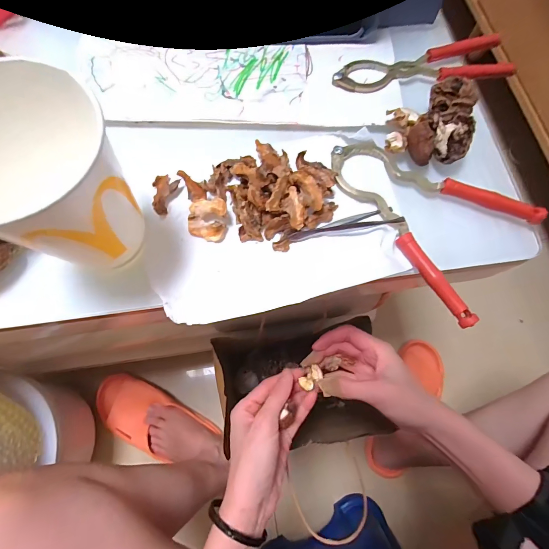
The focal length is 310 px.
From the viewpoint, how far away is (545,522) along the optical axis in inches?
9.67

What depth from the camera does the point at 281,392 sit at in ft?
1.001

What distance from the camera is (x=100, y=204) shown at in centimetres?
15.0

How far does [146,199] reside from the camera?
0.758ft

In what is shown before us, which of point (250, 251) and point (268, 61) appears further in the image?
point (268, 61)

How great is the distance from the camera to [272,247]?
22.4 centimetres

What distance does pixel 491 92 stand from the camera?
865mm

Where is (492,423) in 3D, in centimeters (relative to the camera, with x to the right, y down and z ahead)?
(28.1, 19.3, 40.4)

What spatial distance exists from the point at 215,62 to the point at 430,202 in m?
0.220

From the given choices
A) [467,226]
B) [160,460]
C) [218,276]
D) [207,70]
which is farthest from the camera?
[160,460]

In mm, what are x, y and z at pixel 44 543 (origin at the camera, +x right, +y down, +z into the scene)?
(-161, 189, 219)

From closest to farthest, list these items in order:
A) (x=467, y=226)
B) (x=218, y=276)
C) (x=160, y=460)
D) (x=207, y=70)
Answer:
(x=218, y=276)
(x=467, y=226)
(x=207, y=70)
(x=160, y=460)

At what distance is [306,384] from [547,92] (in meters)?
0.915

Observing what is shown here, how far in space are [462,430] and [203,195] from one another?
0.298 meters

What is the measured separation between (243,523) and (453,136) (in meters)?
0.342

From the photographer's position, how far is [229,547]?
0.244 meters

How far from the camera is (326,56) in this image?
0.284m

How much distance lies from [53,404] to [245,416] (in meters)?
0.467

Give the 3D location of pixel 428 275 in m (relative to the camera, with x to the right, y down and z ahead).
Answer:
(0.107, 0.001, 0.216)

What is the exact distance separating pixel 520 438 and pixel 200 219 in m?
0.436

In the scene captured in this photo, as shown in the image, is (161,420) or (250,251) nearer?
(250,251)

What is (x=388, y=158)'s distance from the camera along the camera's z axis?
0.243m

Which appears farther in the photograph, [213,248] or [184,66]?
[184,66]
